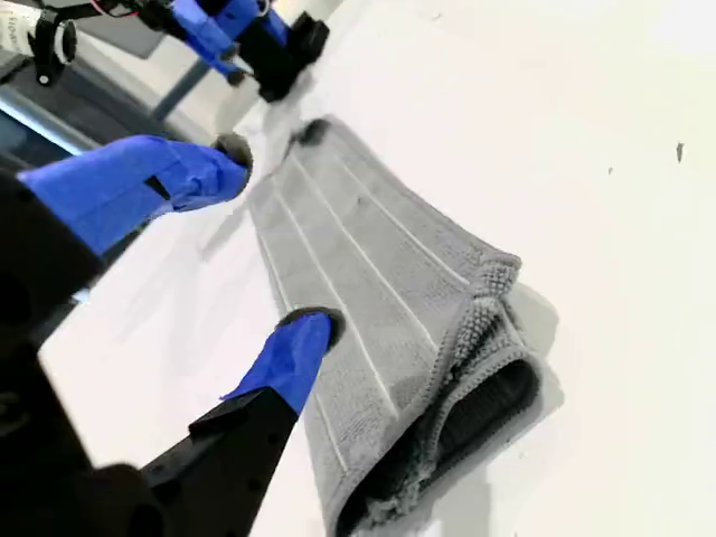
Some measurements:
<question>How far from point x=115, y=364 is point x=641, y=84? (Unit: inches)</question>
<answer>My estimate is 16.7 in.</answer>
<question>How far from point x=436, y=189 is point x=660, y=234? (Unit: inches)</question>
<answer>My estimate is 3.9 in.</answer>
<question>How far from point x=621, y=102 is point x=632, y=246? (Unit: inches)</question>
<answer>My estimate is 2.2 in.</answer>
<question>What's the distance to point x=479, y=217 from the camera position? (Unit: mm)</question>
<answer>Roughly 195 mm.</answer>
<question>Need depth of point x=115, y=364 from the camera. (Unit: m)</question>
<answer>Approximately 0.431 m.</answer>
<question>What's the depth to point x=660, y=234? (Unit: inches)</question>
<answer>5.6 in.</answer>
